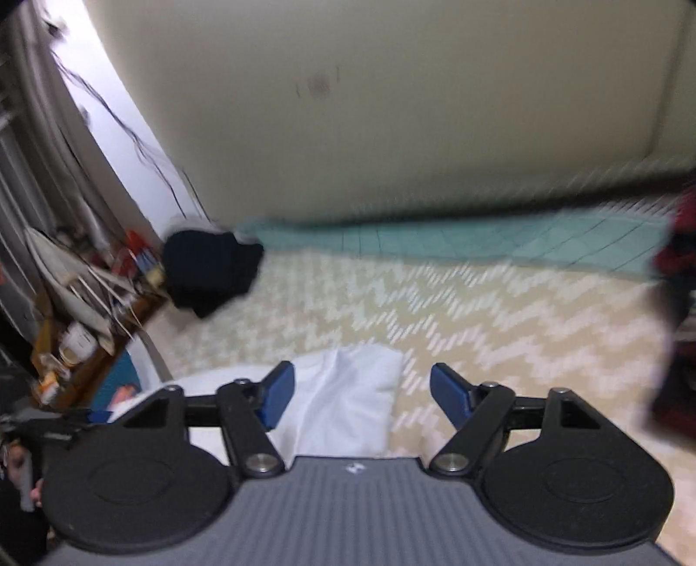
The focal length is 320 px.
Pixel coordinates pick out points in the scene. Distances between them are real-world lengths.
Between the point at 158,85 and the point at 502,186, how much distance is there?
696 millimetres

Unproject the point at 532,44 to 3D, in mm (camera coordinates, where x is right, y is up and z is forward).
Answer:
(171, 244, 211)

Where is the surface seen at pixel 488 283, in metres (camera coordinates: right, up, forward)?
(0.111, 0.008, 0.261)

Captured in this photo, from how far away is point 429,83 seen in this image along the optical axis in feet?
0.99

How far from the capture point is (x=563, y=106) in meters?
0.24

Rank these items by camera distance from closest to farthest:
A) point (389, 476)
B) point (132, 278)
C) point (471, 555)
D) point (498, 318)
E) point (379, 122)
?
point (471, 555) → point (389, 476) → point (498, 318) → point (379, 122) → point (132, 278)

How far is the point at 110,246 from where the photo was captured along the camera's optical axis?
2.707ft

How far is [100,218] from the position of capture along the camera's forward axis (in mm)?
810

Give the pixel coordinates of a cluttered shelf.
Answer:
(78, 331)

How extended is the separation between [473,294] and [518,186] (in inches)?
6.60

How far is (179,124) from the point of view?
0.55 meters

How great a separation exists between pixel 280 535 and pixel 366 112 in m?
0.43

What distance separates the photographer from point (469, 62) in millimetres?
262

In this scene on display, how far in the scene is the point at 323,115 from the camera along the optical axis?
0.40m

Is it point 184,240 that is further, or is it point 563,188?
point 184,240

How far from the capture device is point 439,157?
371mm

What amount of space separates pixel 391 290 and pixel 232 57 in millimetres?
436

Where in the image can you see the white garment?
[344, 418]

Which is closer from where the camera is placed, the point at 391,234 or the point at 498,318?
the point at 498,318
